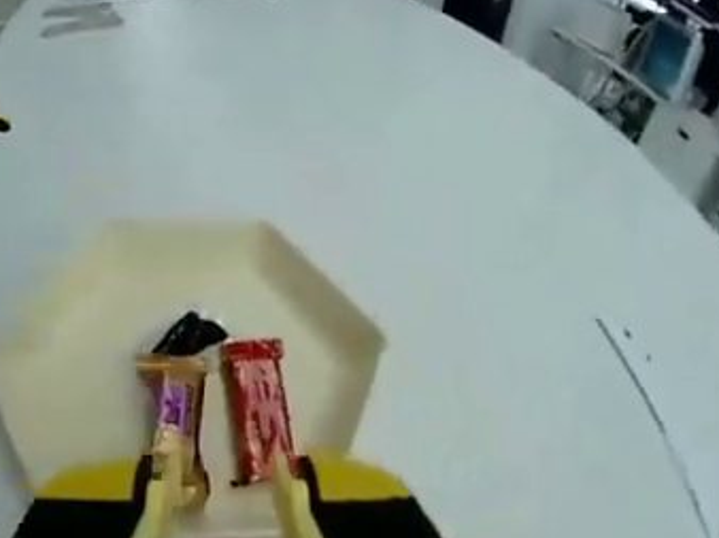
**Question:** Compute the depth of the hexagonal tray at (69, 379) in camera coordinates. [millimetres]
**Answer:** approximately 202 millimetres

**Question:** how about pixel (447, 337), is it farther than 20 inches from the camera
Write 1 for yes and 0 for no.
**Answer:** 0

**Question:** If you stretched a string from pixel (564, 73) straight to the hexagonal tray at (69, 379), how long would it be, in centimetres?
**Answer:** approximately 324.6 centimetres

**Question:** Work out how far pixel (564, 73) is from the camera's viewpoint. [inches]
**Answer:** approximately 104.3 inches

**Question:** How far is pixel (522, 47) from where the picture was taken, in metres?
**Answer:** approximately 2.425 metres

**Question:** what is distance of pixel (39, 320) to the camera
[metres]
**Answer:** approximately 0.204 metres

